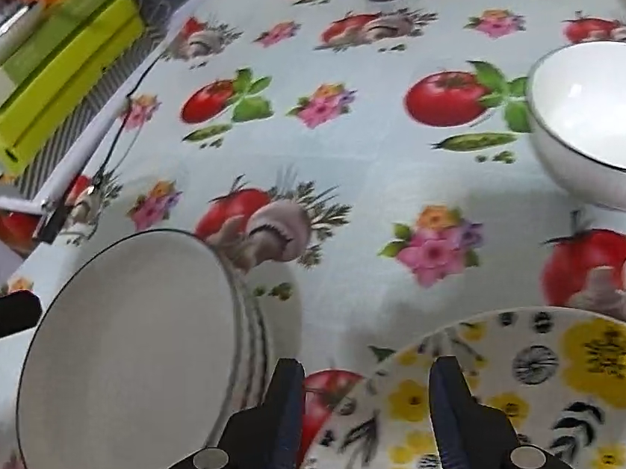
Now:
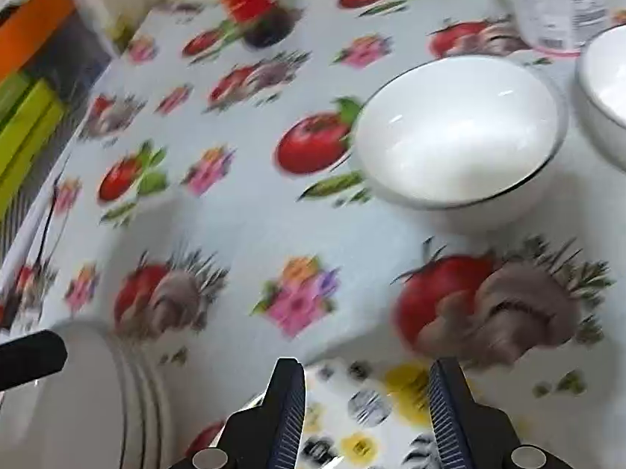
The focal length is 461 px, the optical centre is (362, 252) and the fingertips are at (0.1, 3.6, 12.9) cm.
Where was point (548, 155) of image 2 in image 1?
out of view
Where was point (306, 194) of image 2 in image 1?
[442, 145]
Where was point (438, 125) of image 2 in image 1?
[611, 101]
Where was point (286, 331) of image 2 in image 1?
[419, 279]
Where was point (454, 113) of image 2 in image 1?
out of view
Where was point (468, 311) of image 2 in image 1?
[616, 285]
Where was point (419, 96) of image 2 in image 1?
[594, 70]
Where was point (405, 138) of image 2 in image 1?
[580, 107]
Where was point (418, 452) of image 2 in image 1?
[571, 419]
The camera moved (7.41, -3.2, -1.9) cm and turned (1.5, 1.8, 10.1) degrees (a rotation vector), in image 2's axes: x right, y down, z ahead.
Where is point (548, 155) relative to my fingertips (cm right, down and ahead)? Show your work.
Same point in image 1: out of view, so can't triangulate
Depth by eye ≈ 20.2 cm
Right of the camera ≈ 8.8 cm
Down from the camera ≈ -4.6 cm
Offset = (right, down, depth) - fingertips = (8.8, -4.6, 20.2) - (0.1, 3.6, 12.9) = (8.7, -8.2, 7.3) cm
Between the fingers? no
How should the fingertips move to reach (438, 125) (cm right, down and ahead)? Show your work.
Same point in image 1: (611, 101)
Lens distortion: too large to triangulate
Depth by eye ≈ 27.9 cm
Right of the camera ≈ 4.8 cm
Down from the camera ≈ -8.0 cm
Offset = (right, down, depth) - fingertips = (4.8, -8.0, 27.9) - (0.1, 3.6, 12.9) = (4.7, -11.6, 15.0) cm
Between the fingers? no
